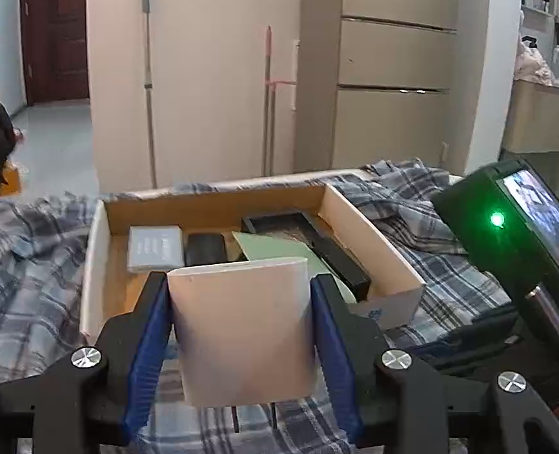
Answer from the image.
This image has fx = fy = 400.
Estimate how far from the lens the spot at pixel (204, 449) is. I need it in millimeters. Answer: roughly 199 mm
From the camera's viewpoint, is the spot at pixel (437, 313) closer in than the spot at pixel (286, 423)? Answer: nope
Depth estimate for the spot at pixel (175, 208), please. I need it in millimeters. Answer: roughly 380 mm
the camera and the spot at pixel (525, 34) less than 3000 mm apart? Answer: yep
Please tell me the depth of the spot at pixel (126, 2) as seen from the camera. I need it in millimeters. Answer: roughly 1363 mm
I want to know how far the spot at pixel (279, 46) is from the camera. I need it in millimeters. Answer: roughly 1642 mm
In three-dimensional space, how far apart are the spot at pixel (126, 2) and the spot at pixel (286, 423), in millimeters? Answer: roughly 1672 mm
